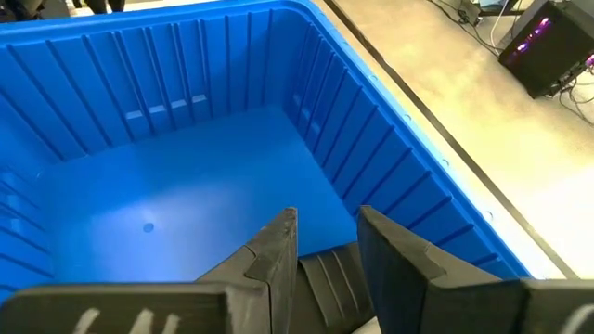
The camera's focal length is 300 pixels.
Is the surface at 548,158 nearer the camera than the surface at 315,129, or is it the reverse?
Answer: surface at 315,129
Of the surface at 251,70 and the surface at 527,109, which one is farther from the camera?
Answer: surface at 527,109
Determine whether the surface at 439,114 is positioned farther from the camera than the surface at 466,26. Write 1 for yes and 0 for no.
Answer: 0
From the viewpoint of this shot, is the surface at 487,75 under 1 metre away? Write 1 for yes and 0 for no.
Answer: 0
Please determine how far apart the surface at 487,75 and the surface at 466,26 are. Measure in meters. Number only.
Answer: 0.66
